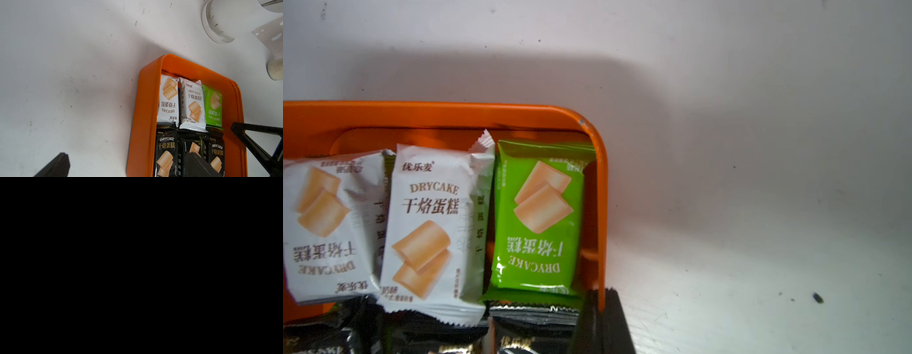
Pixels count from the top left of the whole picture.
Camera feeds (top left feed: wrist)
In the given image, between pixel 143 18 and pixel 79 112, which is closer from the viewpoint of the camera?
pixel 79 112

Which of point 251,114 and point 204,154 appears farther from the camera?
point 251,114

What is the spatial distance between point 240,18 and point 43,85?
1.217ft

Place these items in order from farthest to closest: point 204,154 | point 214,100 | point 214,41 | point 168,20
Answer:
point 214,41
point 168,20
point 214,100
point 204,154

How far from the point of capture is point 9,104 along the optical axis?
0.14 meters

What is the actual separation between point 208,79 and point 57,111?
0.25 metres

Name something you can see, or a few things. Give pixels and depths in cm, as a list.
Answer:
- box (145, 112): 17.3 cm

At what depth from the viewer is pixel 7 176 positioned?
0.13 meters

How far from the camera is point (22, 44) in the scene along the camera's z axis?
15.3 centimetres

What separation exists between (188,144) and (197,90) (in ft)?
0.28

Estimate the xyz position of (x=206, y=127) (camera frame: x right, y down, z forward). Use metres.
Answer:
(0.109, 0.062, 0.228)

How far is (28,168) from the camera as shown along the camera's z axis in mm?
136

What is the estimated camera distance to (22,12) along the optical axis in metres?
0.16

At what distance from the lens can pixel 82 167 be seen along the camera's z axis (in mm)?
162

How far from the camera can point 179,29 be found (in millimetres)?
298

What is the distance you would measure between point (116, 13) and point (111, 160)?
235 millimetres

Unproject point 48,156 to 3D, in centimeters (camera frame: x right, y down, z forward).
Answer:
(-11.8, 8.0, 14.7)

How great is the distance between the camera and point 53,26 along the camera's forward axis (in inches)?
6.85
